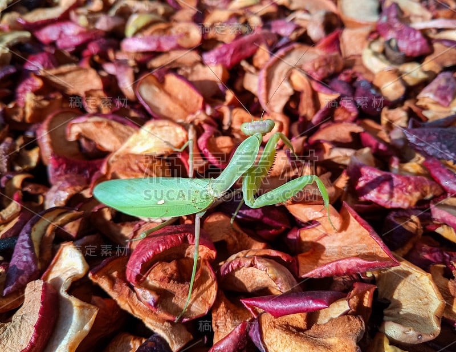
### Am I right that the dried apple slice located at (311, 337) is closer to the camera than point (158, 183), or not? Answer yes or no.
Yes.

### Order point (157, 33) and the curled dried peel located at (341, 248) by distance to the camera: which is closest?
Going with the curled dried peel located at (341, 248).

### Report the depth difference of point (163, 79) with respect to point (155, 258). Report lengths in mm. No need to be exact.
Looks like 45 millimeters.

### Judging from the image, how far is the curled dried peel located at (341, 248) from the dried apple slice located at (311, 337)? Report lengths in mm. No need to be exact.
Close to 35 millimeters.

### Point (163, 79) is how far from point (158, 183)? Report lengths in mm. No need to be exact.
Estimated: 53 millimeters.

